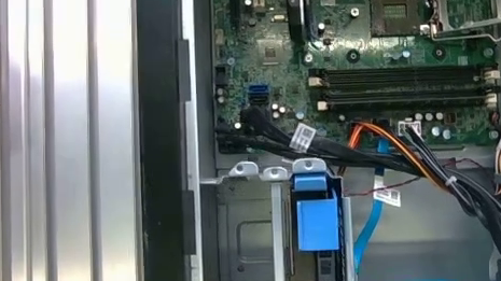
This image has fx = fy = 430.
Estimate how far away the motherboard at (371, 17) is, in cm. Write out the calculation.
True size ~ 24.1 cm
Opposite edges: (213, 17), (496, 17)
Apparent size = 496 - 213 = 283 px
Distance from the camera = focal length * true size / apparent size = 430 * 24.1 / 283 = 36.6 cm
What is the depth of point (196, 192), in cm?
21.3
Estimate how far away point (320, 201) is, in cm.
22.3
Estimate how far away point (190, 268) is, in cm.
20.9
